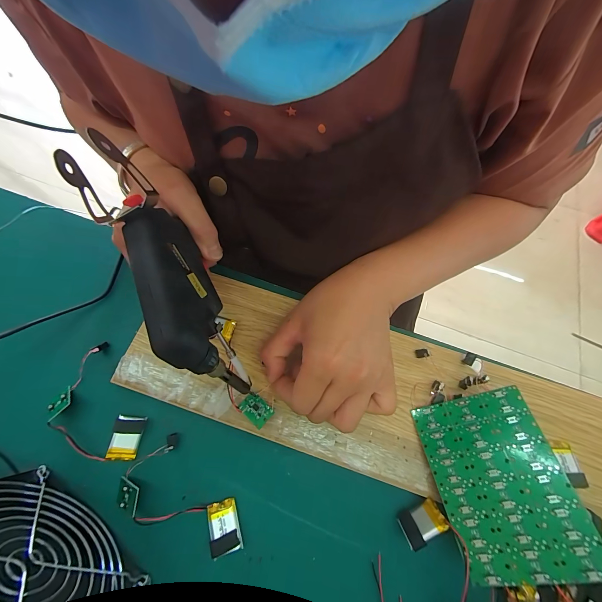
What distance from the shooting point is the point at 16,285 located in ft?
1.004

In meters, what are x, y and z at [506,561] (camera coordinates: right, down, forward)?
(0.129, 0.164, 0.177)

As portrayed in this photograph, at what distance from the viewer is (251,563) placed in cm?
20.4

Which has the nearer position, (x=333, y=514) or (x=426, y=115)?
(x=426, y=115)

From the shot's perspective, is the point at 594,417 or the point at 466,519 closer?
the point at 466,519

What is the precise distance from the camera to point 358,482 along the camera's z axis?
0.740 feet

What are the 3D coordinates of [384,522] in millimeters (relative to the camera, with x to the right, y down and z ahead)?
(63, 168, 213)

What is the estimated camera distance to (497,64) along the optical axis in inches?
6.27

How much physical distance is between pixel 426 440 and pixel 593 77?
251 mm

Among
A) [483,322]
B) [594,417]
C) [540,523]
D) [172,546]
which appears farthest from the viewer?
[483,322]

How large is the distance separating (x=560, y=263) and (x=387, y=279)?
1473 mm

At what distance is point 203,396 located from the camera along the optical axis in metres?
0.232

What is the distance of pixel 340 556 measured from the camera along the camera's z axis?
0.205 m

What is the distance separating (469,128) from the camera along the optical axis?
7.18 inches

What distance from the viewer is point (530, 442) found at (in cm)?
19.1

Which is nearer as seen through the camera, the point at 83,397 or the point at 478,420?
the point at 478,420

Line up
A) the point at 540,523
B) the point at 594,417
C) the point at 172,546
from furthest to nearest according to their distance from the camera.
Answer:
the point at 594,417 → the point at 172,546 → the point at 540,523

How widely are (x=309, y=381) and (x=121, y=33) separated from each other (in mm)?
176

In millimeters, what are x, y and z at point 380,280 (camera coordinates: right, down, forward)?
(64, -16, 227)

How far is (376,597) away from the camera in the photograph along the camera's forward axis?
0.645 feet

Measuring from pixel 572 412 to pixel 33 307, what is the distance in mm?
543

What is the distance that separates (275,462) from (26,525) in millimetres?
154

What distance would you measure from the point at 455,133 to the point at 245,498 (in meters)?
0.299
